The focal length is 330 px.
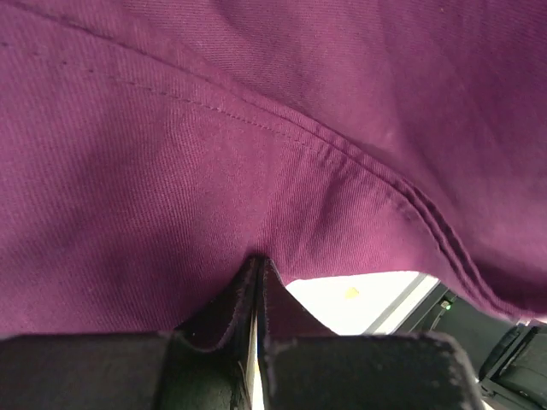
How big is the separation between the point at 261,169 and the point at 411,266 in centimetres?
8.9

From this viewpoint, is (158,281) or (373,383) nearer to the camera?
(373,383)

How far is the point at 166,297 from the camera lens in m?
0.127

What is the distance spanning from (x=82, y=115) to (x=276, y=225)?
84mm

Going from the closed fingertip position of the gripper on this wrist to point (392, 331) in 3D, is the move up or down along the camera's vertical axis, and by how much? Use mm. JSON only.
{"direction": "down", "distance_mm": 96}

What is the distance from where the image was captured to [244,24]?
11.3 centimetres

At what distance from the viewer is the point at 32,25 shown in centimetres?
8.3

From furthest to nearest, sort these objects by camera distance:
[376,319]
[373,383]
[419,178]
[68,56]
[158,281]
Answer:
[376,319], [419,178], [158,281], [68,56], [373,383]

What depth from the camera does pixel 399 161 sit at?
149 mm

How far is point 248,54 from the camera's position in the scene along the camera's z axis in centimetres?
11.8

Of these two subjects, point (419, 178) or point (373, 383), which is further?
point (419, 178)

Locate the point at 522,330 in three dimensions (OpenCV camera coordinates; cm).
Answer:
(22.4, 11.3, 30.2)

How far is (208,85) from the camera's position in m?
0.115

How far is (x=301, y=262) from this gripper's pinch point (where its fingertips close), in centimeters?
1.9

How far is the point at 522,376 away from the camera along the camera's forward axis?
268mm

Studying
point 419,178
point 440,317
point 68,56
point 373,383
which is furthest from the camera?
point 440,317

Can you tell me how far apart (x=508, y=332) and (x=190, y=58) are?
351 millimetres

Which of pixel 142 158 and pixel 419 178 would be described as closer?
pixel 142 158

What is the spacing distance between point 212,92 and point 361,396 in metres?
0.108

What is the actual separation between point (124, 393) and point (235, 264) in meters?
0.111

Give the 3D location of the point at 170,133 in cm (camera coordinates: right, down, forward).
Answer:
(-3.6, -2.5, 11.2)

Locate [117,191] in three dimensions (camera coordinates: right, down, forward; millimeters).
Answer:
(-54, -5, 110)

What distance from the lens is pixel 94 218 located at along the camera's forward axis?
0.362ft

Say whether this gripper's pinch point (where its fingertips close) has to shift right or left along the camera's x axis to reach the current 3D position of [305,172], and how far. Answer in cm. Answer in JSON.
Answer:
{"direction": "right", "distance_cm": 1.9}

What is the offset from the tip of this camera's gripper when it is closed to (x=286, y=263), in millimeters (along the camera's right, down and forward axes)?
(12, 1, 6)

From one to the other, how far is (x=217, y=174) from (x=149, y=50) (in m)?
0.047

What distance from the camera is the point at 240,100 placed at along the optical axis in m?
0.123
